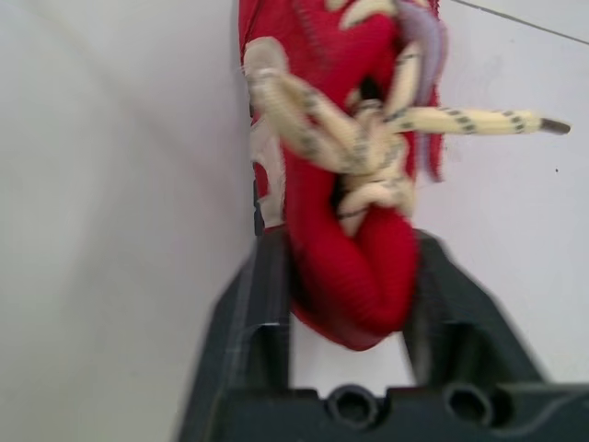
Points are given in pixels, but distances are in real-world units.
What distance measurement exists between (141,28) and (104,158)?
50 millimetres

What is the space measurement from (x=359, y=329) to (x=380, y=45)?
5.8 centimetres

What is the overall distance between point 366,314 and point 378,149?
0.103 feet

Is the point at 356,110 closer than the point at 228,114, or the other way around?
the point at 356,110

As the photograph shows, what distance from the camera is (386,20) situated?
76 mm

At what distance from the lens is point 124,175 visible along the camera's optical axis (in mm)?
116

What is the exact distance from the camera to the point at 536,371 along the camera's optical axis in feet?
0.19

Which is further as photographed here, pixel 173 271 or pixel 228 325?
pixel 173 271

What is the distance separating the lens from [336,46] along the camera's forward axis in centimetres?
7.5

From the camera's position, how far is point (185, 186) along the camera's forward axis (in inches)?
4.71

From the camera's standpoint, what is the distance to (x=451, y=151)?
0.472 ft

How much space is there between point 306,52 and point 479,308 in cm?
6.4

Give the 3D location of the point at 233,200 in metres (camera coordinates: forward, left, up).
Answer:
(0.122, 0.021, 0.006)

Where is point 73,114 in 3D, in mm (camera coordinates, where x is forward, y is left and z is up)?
(117, 72, 34)

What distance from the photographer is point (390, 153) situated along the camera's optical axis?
71mm

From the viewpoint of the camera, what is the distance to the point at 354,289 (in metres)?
0.07

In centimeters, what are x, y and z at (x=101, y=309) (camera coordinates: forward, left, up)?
(10.7, 5.8, -2.7)

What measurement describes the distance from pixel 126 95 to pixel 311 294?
0.10 metres

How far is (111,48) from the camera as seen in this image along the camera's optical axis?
0.12m

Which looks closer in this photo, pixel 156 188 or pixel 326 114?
pixel 326 114

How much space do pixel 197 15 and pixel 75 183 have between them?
0.07 meters
